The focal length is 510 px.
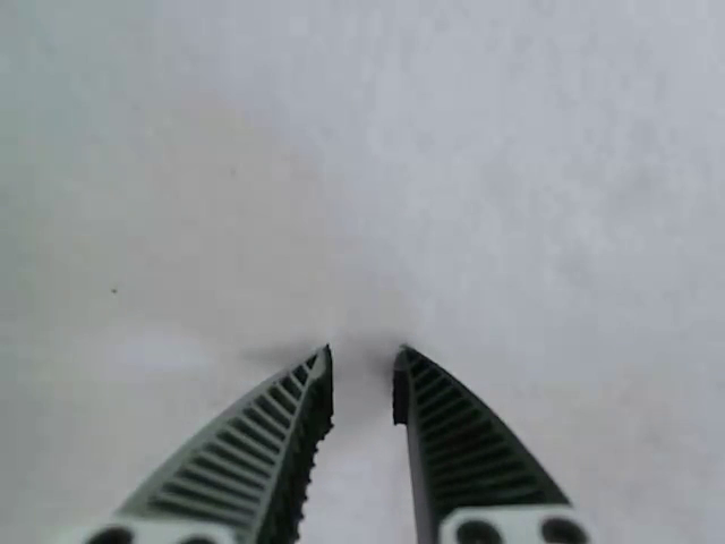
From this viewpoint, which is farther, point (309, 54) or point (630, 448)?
point (630, 448)

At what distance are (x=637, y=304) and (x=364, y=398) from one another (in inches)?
2.74

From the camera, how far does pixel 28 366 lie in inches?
4.94

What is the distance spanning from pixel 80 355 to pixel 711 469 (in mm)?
164

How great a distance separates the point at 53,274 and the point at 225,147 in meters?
0.051

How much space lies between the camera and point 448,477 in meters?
0.086

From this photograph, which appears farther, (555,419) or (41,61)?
(555,419)

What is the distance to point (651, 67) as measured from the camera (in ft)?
0.355

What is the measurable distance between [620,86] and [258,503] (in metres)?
0.108

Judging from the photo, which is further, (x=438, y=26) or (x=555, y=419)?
(x=555, y=419)

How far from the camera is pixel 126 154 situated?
11.2 cm

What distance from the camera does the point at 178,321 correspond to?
123mm

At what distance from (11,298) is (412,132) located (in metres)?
0.101

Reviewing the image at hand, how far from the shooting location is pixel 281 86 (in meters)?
0.108

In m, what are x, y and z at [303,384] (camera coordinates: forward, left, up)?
(0.110, 0.013, -0.024)

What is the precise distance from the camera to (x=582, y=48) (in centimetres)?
10.7

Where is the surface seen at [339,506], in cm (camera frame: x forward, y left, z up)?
(13.8, 0.6, -6.2)

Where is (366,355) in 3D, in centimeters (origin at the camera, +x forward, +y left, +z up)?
(12.6, -0.1, -2.0)

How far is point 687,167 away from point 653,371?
1.95 inches

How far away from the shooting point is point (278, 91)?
0.108 meters

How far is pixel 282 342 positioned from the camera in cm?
12.4
